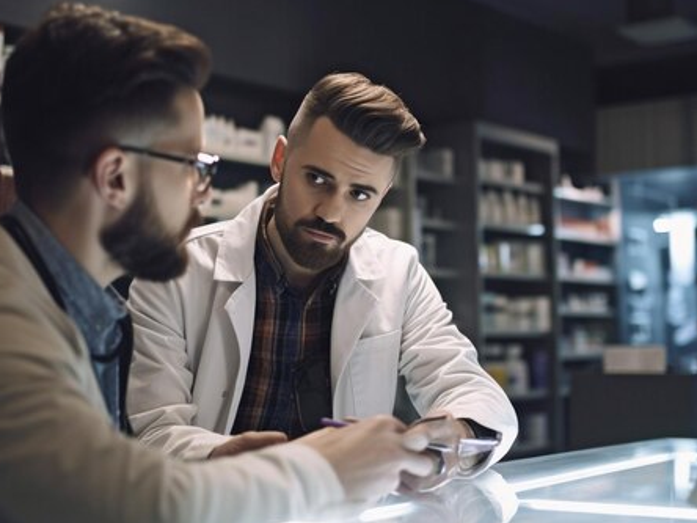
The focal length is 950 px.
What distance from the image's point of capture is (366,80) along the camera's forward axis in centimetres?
207

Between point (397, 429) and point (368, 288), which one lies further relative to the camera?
point (368, 288)

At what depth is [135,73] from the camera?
1.08m

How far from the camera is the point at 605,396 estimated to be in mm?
4679

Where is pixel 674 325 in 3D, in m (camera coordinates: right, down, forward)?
(3.09, 0.61, 9.12)

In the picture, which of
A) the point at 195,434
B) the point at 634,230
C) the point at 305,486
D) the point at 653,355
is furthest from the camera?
the point at 634,230

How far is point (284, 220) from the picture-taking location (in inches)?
79.8

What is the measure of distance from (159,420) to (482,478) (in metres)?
0.59

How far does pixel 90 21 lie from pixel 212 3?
4217 mm

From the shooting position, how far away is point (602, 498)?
60.6 inches

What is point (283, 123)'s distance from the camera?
5.67 m

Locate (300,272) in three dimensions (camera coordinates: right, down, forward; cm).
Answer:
(-11, 2, 210)

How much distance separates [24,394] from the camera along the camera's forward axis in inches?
34.0

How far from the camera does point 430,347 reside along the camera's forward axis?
210 centimetres

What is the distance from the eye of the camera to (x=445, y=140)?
6.68m

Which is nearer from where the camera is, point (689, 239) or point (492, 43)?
point (492, 43)

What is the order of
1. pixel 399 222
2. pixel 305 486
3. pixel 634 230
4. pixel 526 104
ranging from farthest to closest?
pixel 634 230, pixel 526 104, pixel 399 222, pixel 305 486

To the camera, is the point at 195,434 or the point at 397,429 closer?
the point at 397,429

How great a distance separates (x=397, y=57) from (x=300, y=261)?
14.7 feet

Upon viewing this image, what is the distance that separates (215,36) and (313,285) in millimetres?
3320

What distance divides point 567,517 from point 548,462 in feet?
1.94

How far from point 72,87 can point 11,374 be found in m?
0.36

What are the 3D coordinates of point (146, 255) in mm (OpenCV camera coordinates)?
(-246, -8, 1148)
